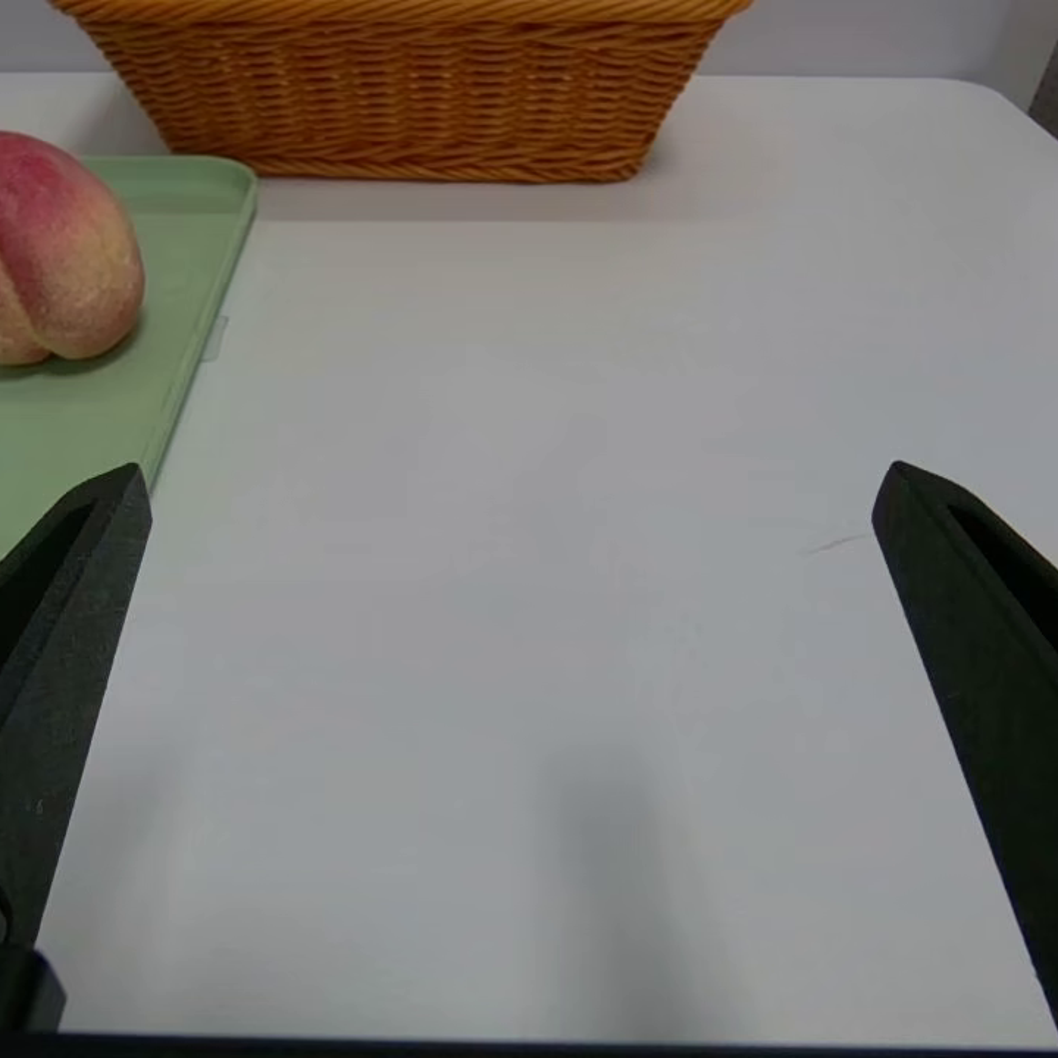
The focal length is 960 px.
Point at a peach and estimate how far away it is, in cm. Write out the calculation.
Pixel: (24, 240)
Opposite edges: (11, 133), (35, 362)
Apparent size = sqrt((35 - 11)^2 + (362 - 133)^2) = 230 px
Real size ≈ 7.1 cm
Depth = focal length * real size / apparent size = 960 * 7.1 / 230 = 29.6 cm
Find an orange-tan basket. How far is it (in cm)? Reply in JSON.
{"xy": [382, 90], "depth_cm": 41.5}
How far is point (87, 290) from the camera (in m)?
0.30
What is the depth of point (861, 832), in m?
0.20
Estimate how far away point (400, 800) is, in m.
0.21
